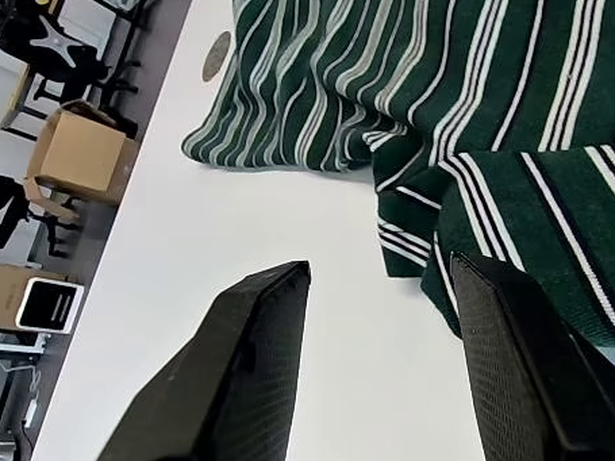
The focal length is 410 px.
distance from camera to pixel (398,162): 19.2 centimeters
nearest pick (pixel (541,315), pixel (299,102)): pixel (541,315)
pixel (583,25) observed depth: 14.6 centimeters
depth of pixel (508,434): 6.1 centimeters
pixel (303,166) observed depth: 27.1 centimeters
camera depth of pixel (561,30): 15.2 centimeters
